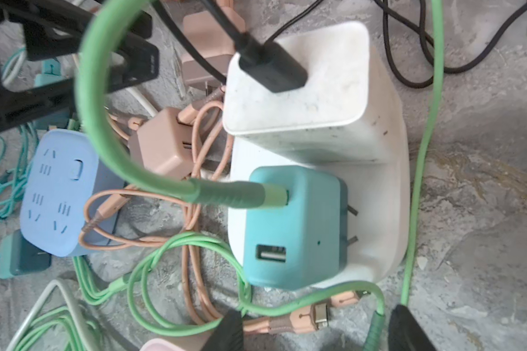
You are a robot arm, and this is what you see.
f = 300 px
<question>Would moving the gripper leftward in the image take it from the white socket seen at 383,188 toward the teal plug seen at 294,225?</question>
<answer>Yes</answer>
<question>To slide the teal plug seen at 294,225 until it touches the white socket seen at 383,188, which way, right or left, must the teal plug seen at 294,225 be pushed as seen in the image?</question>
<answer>Right</answer>
